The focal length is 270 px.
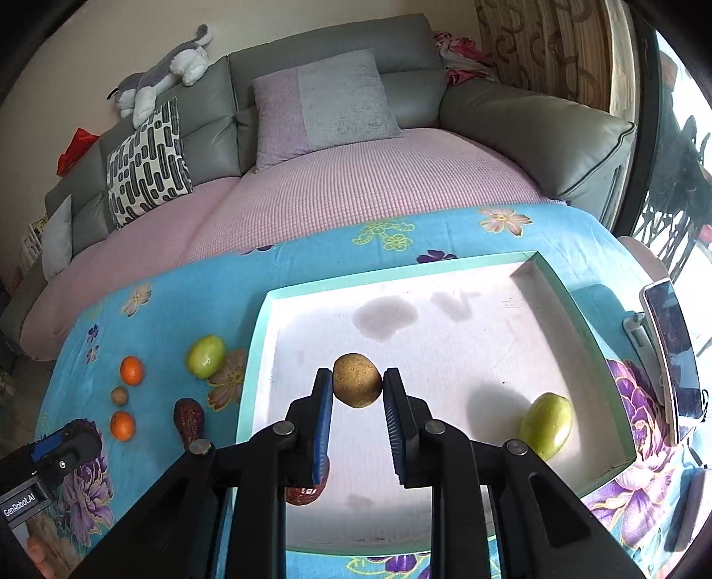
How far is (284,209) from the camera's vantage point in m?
0.45

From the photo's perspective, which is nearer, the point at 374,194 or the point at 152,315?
the point at 152,315

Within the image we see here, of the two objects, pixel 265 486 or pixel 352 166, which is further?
pixel 352 166

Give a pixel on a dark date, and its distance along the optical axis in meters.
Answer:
(307, 494), 0.144 meters

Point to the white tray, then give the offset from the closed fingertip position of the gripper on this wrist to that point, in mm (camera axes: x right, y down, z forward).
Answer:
(258, 352), offset (-87, 4, 102)

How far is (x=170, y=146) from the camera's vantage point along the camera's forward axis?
655mm

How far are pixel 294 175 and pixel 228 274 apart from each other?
313mm

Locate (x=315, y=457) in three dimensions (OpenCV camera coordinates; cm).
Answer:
(-1.1, 4.3, 6.8)

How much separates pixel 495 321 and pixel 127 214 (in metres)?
1.10

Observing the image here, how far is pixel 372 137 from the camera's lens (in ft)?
2.01

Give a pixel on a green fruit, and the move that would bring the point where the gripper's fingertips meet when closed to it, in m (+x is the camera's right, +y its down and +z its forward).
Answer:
(547, 425), offset (0.122, 0.040, 0.001)

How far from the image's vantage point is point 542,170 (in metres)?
0.38

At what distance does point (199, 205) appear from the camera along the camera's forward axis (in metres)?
0.66

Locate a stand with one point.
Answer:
(646,352)

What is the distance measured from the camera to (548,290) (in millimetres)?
228

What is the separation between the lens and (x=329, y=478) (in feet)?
0.56

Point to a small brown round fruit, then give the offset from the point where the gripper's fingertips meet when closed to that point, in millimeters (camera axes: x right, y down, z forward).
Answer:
(358, 380), offset (0, -5, -17)

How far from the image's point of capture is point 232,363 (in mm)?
263

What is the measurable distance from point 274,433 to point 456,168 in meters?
0.52

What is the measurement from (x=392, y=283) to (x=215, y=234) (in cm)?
38.8

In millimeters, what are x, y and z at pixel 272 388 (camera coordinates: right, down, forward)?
(-74, 73, 230)

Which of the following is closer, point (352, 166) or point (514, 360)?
point (514, 360)
